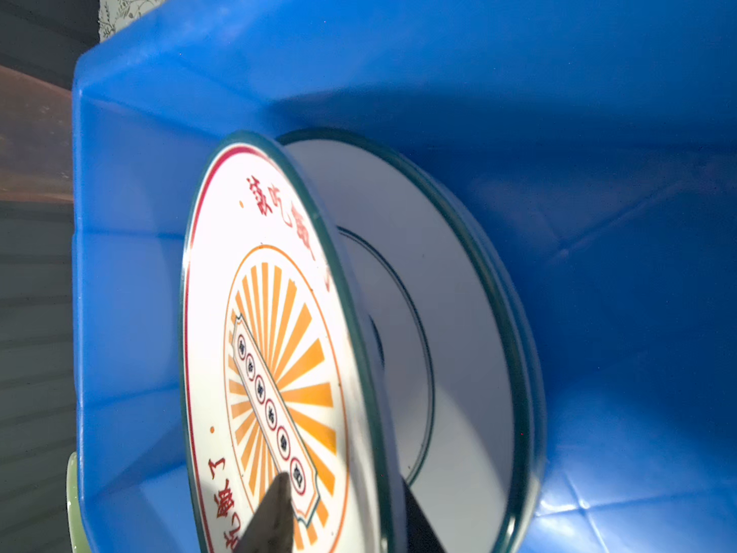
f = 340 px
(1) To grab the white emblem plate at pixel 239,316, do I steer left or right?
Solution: left
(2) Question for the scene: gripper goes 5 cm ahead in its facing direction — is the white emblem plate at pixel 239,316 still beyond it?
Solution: yep
